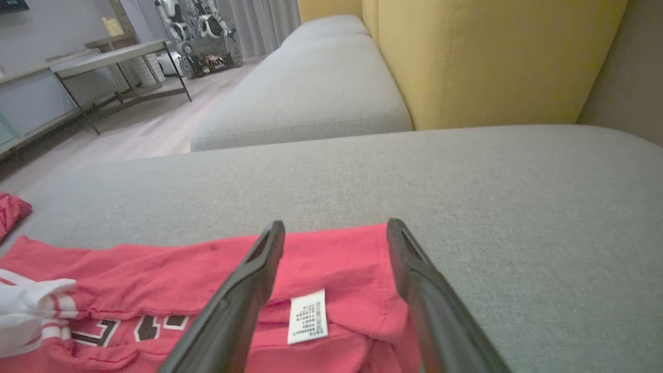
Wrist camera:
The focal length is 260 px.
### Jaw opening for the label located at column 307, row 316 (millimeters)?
25 mm

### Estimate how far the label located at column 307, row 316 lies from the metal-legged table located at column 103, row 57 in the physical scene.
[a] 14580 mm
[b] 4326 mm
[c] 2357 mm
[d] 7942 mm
c

